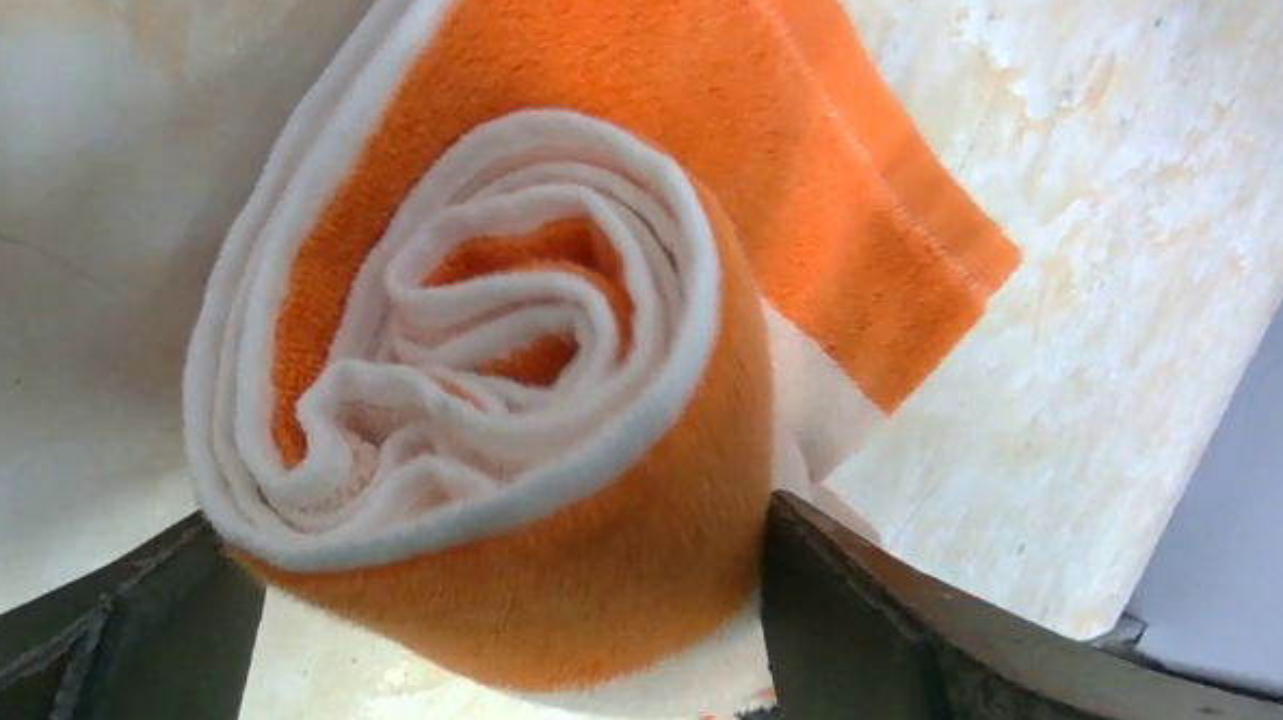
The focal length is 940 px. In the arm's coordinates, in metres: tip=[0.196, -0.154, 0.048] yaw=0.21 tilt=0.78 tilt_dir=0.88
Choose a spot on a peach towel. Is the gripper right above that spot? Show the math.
Peach towel: pixel (609, 262)
Spot straight below the gripper: (506, 514)
Gap right in the picture ≈ 0.007 m
Gap up in the picture ≈ 0.043 m
Picture right, in the arm's axes = (cos(yaw), sin(yaw)) = (cos(0.21), sin(0.21)) = (0.978, 0.208)
Picture up, in the arm's axes = (-sin(yaw), cos(yaw)) = (-0.208, 0.978)
Move = gap right · picture right + gap up · picture up = 0.007 · (0.978, 0.208) + 0.043 · (-0.208, 0.978) = (-0.002, 0.044) m
Target = tip + move = (0.196, -0.154) + (-0.002, 0.044) = (0.194, -0.110) m
Length of the move = √((-0.002)² + 0.044²) = 0.044 m
Lined up (within 0.02 m)? 0.044 ≥ 0.02, so no
